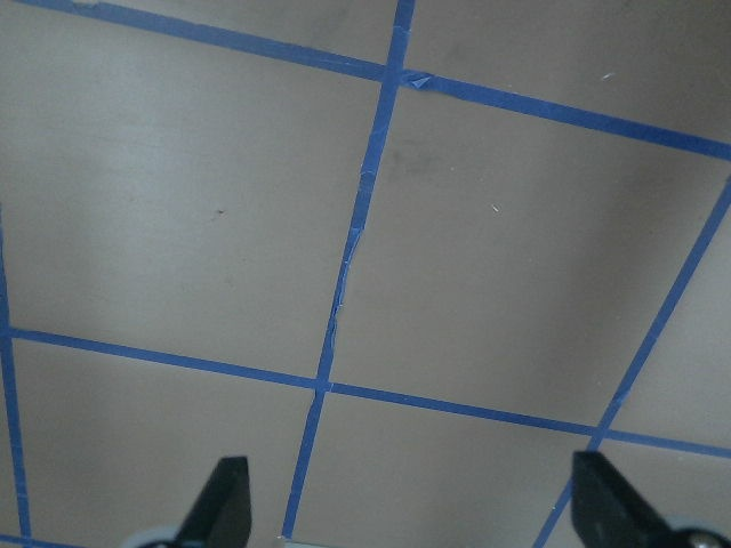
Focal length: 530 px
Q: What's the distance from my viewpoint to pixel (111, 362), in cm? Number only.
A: 41.1
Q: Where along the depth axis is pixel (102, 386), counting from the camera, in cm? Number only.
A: 42.2
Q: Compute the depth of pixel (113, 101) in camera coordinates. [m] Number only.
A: 0.324
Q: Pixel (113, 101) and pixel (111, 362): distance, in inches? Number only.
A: 7.9
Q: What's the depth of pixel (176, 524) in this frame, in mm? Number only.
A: 494
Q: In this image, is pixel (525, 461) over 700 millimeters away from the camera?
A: no
